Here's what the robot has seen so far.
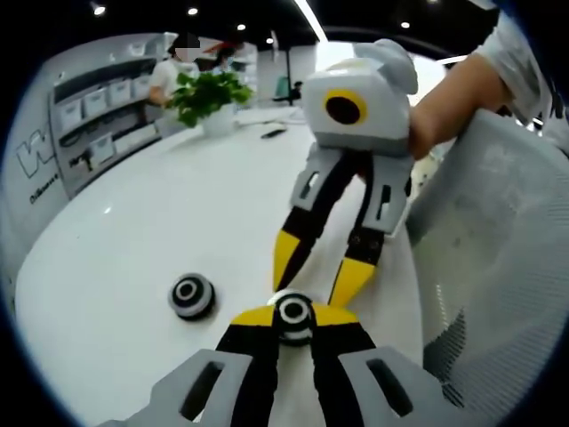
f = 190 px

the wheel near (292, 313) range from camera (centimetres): 12.2
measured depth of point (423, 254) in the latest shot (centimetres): 118.9
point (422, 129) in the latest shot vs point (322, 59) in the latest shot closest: point (422, 129) in the latest shot
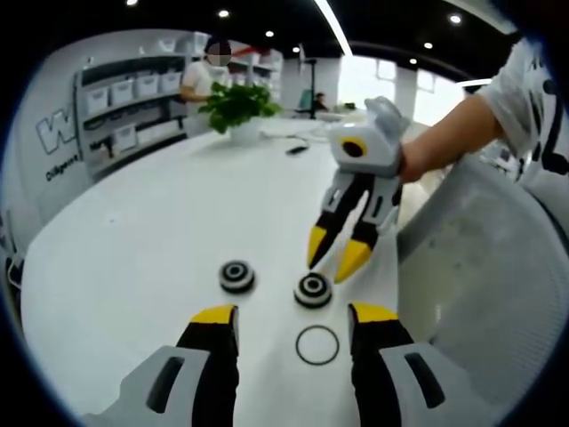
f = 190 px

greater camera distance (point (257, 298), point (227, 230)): point (227, 230)
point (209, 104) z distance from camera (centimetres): 63.4
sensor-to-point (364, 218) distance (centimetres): 18.8
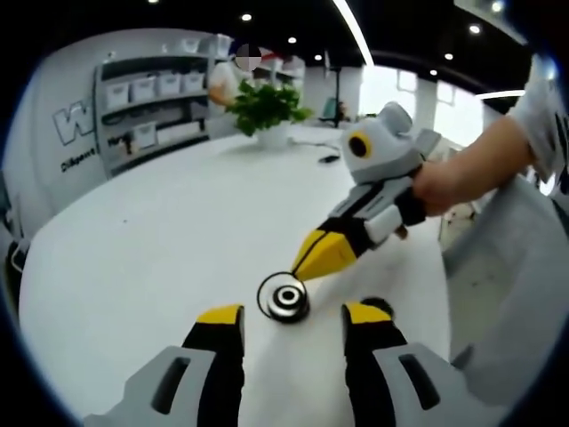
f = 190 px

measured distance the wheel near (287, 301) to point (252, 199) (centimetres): 25.9
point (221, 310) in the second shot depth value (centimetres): 9.5
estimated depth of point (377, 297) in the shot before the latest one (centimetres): 20.0
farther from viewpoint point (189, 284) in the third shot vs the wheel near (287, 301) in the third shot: point (189, 284) in the third shot
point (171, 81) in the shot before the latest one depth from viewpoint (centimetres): 144.9
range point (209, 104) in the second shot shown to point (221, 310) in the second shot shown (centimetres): 81.2
